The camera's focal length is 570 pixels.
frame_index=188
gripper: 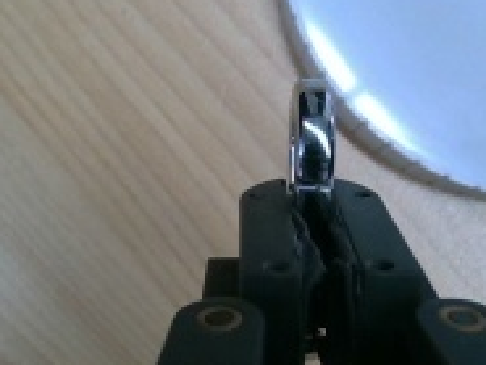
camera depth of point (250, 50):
7.5 in
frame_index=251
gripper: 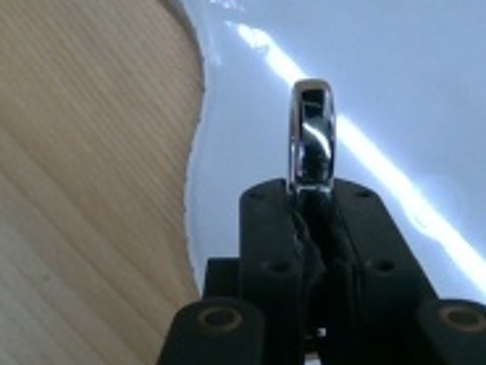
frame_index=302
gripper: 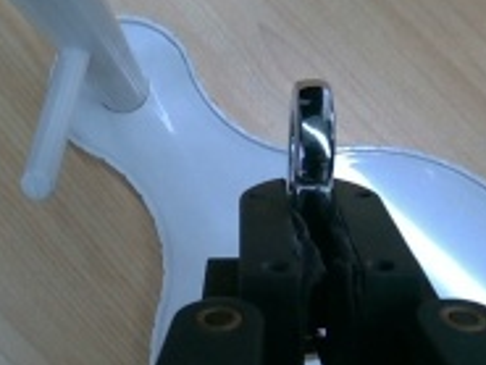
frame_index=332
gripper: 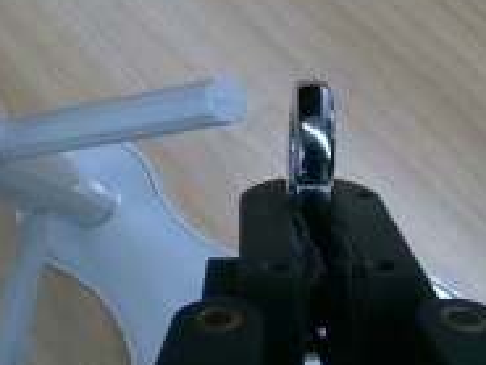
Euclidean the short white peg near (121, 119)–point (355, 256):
1.7 in
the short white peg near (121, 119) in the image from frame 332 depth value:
3.6 in
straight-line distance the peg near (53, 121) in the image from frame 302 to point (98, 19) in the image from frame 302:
1.3 in
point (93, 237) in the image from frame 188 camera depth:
7.4 in
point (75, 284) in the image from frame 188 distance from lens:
7.4 in
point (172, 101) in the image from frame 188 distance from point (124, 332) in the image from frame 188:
3.0 in
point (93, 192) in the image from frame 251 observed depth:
8.0 in
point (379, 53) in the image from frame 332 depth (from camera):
10.1 in
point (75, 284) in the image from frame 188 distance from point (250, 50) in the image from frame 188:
3.8 in
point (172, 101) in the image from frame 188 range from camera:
7.5 in
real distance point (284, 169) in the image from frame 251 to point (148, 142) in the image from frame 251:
2.0 in
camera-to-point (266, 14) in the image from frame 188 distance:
7.6 in
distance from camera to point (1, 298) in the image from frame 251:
8.0 in
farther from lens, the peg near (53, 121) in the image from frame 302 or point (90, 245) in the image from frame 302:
Point (90, 245) in the image from frame 302
